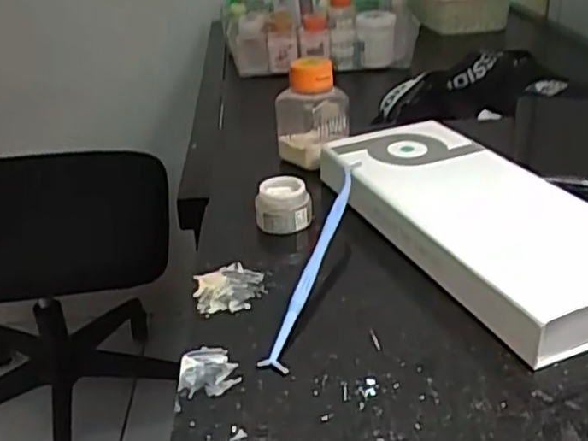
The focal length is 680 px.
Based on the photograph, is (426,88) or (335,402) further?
(426,88)

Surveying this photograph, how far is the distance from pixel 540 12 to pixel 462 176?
0.896m

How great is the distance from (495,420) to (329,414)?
6.4 centimetres

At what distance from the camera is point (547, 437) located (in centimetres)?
25.1

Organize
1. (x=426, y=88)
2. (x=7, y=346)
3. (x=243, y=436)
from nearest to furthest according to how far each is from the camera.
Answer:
(x=243, y=436)
(x=426, y=88)
(x=7, y=346)

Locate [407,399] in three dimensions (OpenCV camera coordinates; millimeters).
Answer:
(46, 72, 273)

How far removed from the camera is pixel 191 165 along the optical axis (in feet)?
2.645

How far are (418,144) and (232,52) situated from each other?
2.206 feet

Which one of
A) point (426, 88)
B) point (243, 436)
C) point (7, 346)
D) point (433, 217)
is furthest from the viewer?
point (7, 346)

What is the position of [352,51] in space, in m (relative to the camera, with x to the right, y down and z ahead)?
(0.078, -0.226, 0.909)

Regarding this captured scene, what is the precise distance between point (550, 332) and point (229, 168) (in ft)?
1.856

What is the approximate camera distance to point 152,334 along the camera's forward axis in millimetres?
1708

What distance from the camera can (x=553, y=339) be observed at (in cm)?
28.2

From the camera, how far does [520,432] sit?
253mm

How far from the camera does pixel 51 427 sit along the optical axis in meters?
1.319

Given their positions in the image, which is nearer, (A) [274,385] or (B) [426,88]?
(A) [274,385]

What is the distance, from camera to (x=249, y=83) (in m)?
1.009

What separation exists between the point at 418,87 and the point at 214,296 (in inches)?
14.16

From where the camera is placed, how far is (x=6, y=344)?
59.93 inches

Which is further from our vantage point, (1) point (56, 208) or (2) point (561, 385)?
(1) point (56, 208)

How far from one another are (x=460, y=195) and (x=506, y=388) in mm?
180

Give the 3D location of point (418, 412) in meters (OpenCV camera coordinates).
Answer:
(0.049, 0.075, 0.266)

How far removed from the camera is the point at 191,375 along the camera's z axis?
0.292 m
